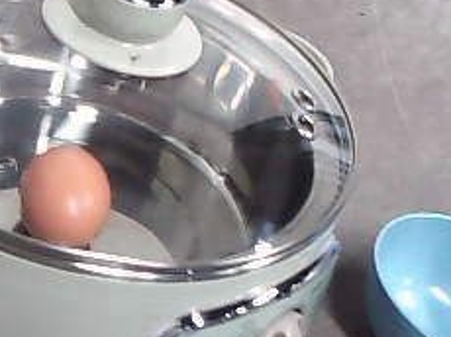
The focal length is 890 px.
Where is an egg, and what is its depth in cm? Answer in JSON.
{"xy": [63, 189], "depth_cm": 41.7}
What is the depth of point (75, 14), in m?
0.38
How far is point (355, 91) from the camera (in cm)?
74.4
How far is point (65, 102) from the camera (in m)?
0.48
